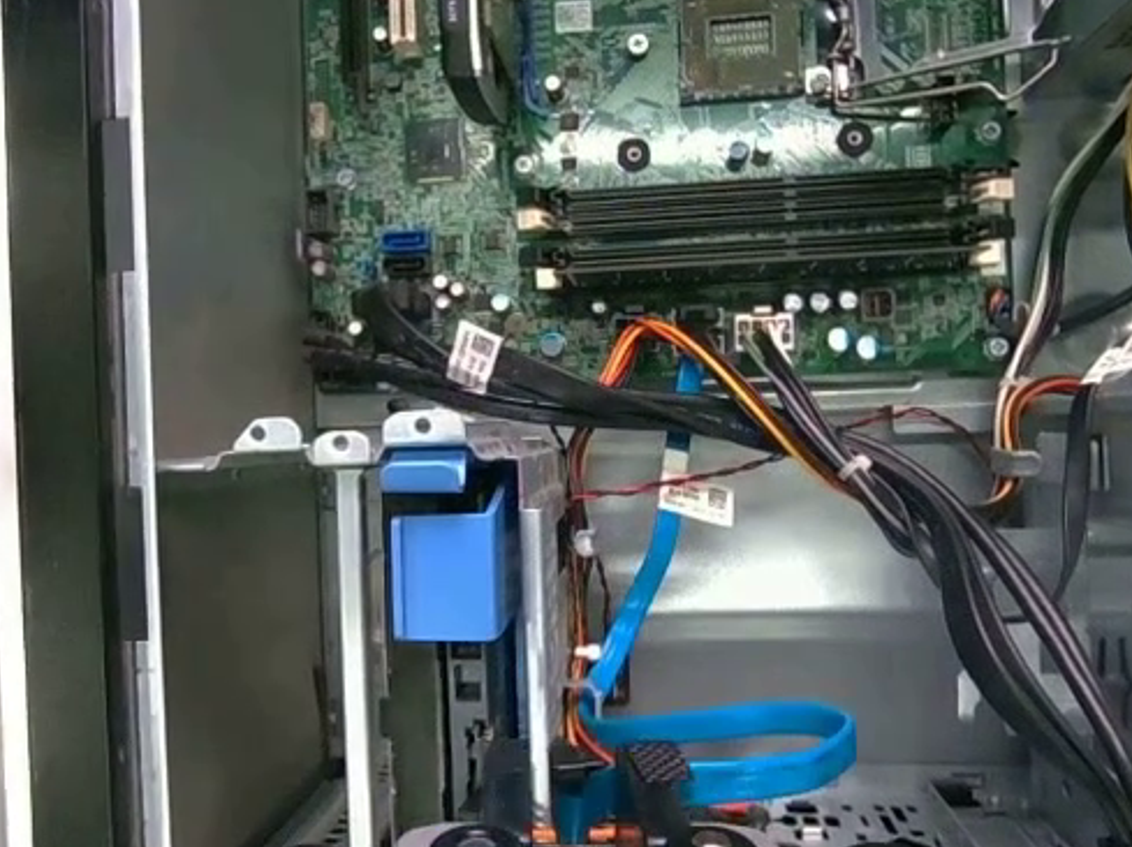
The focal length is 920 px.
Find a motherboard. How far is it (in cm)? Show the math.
Position in the image: (593, 107)
Edge pixels: (309, 120), (1010, 120)
Span in pixels = 1010 − 309 = 701 px
Real span ≈ 24.4 cm
Depth = focal length × real span / span in pixels = 920 × 24.4 / 701 = 32.0 cm
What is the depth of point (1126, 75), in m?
0.294
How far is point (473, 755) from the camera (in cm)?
19.5
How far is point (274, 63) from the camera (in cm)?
30.9
